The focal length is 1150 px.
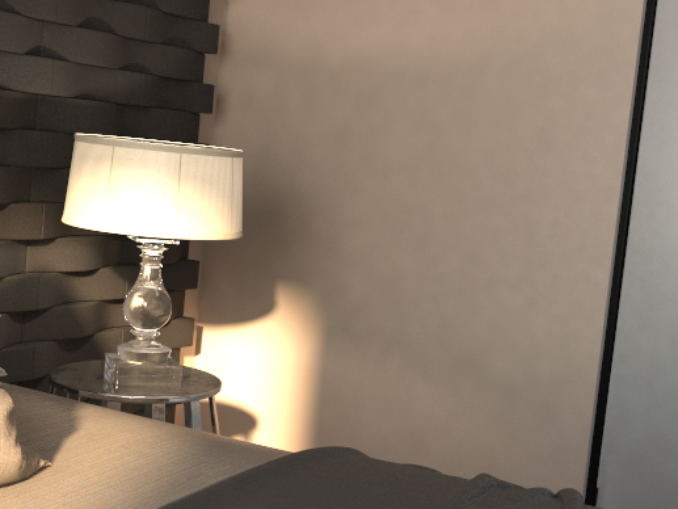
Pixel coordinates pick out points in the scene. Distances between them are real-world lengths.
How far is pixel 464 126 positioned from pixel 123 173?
126 cm

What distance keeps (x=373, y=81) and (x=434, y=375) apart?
0.99 metres

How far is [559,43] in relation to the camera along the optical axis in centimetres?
354

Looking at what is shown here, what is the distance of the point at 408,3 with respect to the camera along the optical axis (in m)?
3.77

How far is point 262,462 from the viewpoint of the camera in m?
1.96

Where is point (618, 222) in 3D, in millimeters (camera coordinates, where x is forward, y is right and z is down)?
(3507, 863, -100)

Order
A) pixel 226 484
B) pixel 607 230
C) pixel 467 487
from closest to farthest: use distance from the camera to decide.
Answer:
pixel 226 484 < pixel 467 487 < pixel 607 230

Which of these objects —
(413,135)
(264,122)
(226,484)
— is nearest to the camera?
(226,484)

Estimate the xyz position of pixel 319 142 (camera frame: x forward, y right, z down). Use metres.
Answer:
(3.95, -0.06, -0.38)

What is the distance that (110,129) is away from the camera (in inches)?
138

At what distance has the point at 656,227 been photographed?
3476 mm

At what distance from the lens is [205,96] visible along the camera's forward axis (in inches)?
154

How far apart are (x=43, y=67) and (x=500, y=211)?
143 centimetres

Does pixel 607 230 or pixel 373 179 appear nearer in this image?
pixel 607 230

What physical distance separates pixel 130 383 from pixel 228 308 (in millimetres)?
1125

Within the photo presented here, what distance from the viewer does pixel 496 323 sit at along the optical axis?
368 cm

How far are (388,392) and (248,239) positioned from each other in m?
0.74

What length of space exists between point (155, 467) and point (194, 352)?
93.7 inches

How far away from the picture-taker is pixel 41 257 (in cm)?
334

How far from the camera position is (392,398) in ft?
12.7

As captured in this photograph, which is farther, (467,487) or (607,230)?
(607,230)

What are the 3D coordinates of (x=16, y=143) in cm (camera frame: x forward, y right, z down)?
(317, -86, -30)

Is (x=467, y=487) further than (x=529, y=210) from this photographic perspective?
No
